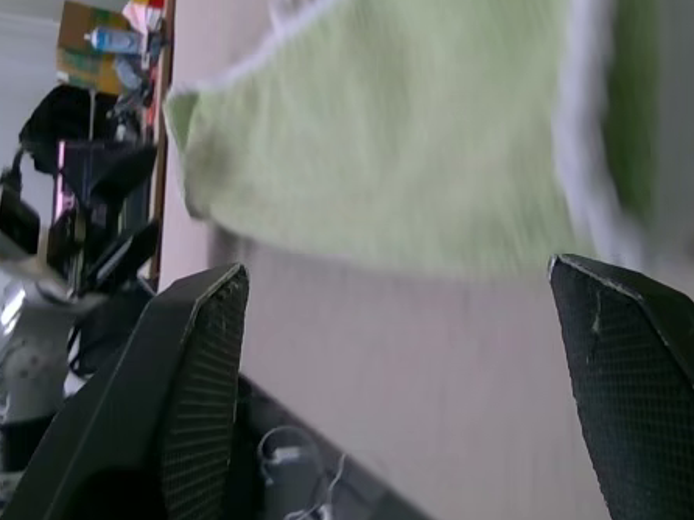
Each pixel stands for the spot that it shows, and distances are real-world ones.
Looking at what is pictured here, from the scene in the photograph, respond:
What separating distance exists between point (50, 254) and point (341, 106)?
328 mm

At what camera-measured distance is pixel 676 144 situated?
111mm

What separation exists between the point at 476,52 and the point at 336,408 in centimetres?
16.1

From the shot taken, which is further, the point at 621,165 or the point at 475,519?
the point at 475,519

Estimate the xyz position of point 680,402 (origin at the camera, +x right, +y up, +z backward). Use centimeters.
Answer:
(3.6, -1.5, -6.6)

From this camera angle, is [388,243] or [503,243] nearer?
[503,243]

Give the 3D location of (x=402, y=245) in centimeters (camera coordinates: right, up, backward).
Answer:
(1.8, 0.5, -20.3)

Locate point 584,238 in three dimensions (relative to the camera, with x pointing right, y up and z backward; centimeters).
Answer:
(4.8, 0.4, -12.4)

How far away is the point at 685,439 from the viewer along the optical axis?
66mm

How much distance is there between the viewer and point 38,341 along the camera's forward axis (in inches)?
19.59

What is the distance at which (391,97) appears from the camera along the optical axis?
0.689 ft

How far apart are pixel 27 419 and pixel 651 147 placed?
53.2 cm

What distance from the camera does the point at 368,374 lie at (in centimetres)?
23.6

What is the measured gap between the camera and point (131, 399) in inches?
2.48

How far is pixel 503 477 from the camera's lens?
16.2cm

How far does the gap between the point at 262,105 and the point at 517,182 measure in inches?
9.24

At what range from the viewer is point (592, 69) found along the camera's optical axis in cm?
11.6

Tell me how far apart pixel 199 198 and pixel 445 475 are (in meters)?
0.299

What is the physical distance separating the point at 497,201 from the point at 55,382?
1.566 ft

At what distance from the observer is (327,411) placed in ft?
0.895

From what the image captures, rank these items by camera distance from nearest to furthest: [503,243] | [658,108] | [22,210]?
[658,108], [503,243], [22,210]

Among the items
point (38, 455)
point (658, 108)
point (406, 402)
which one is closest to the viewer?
point (38, 455)

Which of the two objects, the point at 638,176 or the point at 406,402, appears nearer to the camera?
the point at 638,176
